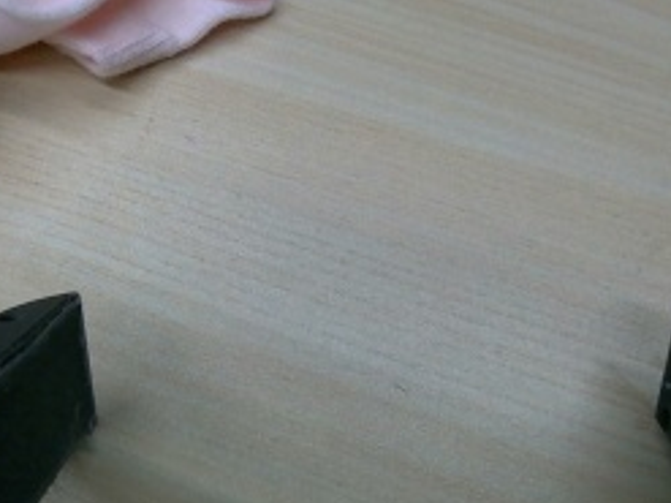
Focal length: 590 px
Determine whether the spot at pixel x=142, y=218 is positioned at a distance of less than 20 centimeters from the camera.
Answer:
yes
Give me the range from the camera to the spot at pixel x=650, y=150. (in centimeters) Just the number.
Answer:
12.5
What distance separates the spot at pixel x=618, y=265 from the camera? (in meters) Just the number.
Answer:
0.112
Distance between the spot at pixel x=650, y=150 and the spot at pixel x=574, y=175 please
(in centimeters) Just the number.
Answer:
1.8
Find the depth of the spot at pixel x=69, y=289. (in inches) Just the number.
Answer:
4.3
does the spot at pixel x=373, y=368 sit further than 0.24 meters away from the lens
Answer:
no
